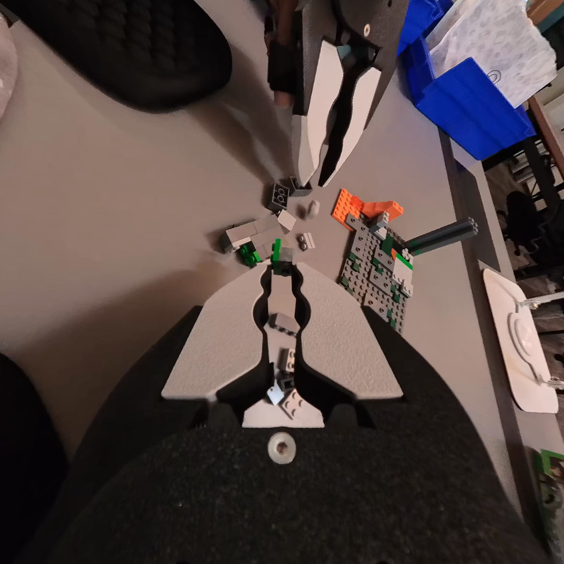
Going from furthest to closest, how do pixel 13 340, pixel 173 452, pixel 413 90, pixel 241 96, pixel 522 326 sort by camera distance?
pixel 413 90, pixel 522 326, pixel 241 96, pixel 13 340, pixel 173 452

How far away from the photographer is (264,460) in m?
0.048

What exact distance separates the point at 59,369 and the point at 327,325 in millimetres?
137

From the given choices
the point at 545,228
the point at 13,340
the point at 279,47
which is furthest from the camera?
the point at 545,228

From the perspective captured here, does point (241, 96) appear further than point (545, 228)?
No

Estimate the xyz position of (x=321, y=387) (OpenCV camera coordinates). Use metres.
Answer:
(0.011, 0.030, 0.068)

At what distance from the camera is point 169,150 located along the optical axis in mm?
187

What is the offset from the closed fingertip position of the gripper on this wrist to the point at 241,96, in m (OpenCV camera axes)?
(-0.042, -0.185, 0.102)

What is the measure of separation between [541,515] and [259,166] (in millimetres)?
527

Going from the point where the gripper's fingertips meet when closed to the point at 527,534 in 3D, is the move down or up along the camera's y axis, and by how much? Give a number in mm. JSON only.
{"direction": "down", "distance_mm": 54}

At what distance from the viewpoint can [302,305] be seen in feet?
0.326

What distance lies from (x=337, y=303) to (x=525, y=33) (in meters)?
0.690

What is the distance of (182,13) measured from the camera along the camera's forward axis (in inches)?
8.31

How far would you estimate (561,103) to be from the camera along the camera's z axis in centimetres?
334.9

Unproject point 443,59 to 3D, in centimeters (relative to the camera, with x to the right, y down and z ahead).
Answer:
(33.6, -46.2, 49.2)

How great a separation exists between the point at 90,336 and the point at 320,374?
13.2cm

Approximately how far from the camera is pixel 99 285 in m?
0.139

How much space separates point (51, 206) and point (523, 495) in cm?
54.2

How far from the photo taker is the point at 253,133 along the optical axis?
0.239 meters

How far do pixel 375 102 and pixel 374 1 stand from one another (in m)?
0.059

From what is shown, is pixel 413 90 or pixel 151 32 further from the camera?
pixel 413 90

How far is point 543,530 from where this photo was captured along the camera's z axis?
0.284 m

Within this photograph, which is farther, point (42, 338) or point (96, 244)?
point (96, 244)

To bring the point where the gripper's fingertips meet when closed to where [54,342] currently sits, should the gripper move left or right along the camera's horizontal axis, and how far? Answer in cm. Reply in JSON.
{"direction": "left", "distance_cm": 11.8}

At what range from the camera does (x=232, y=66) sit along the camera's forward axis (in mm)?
234

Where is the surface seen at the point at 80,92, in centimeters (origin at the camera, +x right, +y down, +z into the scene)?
(-14.2, -13.2, 16.6)

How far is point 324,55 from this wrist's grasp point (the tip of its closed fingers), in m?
0.143
